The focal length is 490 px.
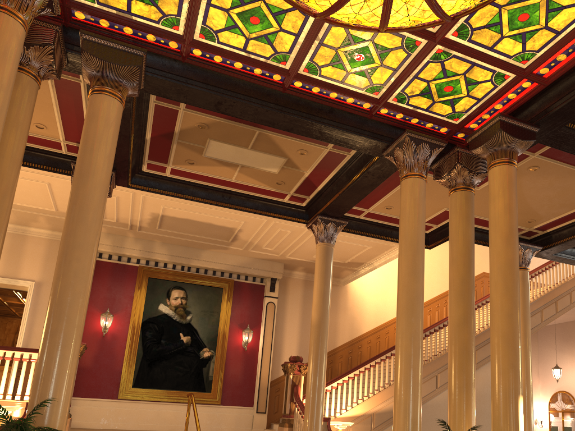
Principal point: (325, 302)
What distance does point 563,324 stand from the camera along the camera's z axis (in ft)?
56.2

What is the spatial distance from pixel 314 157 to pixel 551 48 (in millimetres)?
3757

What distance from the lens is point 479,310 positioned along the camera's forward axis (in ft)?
40.7

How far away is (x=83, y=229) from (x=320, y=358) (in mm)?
5096

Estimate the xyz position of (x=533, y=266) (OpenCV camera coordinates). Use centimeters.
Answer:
(792, -136, 1869)

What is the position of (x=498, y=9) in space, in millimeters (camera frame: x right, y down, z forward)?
(1702, -2957, 4921)

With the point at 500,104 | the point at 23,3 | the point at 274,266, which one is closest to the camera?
the point at 23,3

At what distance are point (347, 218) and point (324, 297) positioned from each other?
1946mm

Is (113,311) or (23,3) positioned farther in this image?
(113,311)

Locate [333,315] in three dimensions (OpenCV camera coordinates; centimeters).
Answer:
(25, 41, 1504)

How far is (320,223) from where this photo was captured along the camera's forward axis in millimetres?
9485

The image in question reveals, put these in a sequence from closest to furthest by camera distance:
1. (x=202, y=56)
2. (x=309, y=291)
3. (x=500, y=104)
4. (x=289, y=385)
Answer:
1. (x=202, y=56)
2. (x=500, y=104)
3. (x=289, y=385)
4. (x=309, y=291)

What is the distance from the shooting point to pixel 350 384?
10.7 meters

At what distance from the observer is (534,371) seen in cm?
1775

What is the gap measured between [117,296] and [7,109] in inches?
347

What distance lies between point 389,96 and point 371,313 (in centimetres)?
979

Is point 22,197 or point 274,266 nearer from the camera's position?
point 22,197

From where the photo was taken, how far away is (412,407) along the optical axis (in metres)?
5.96

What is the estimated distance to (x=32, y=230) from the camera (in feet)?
40.1

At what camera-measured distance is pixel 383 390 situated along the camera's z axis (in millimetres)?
10880

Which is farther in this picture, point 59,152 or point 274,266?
point 274,266

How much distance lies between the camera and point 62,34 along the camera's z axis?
202 inches

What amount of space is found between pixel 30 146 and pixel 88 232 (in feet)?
14.6
